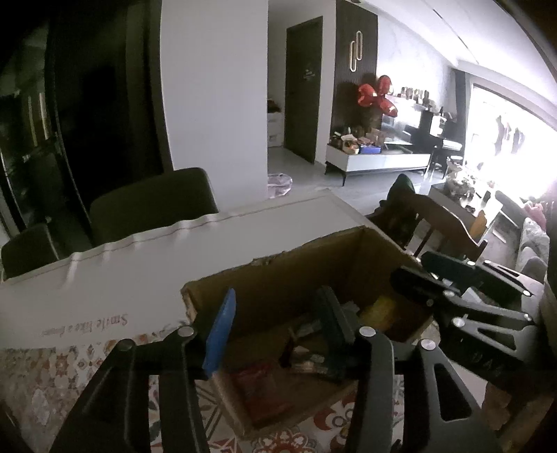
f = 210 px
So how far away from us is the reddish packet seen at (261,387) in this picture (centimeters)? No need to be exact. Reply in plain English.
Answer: Its depth is about 23 centimeters.
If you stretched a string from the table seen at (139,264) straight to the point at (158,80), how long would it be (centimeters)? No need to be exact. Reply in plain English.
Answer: Around 98 centimeters.
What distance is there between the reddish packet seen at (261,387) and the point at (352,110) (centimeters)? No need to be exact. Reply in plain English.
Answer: ~274 centimeters
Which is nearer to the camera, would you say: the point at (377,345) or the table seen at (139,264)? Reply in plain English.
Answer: The point at (377,345) is the nearer one.
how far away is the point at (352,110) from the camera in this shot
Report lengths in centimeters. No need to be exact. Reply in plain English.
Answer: About 215 centimeters.
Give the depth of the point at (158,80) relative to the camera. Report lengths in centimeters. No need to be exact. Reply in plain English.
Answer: Maybe 76 centimeters.
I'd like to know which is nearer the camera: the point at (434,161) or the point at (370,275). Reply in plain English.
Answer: The closer one is the point at (370,275).
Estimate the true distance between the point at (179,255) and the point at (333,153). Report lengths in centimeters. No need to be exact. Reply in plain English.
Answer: Around 224 centimeters.
